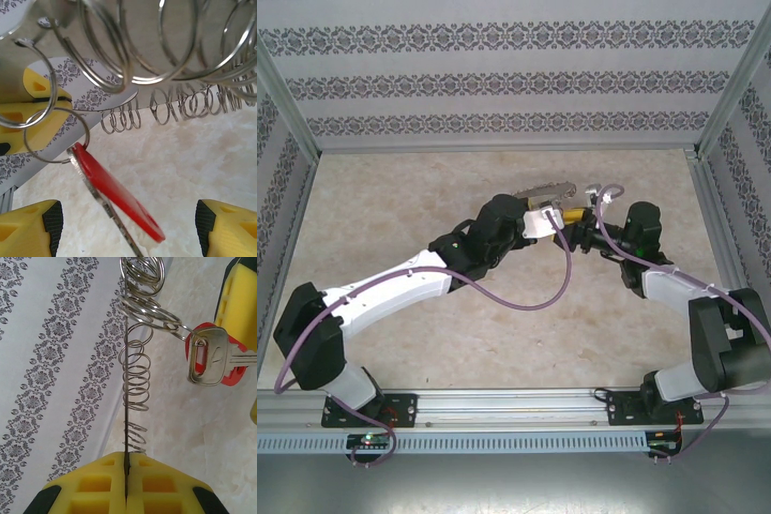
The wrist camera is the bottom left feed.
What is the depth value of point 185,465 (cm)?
35.4 centimetres.
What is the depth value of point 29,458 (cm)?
50.1 centimetres.
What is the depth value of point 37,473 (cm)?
51.6 centimetres.
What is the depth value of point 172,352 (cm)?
46.2 centimetres.
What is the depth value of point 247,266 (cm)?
11.2 centimetres.
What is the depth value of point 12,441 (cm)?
47.5 centimetres.
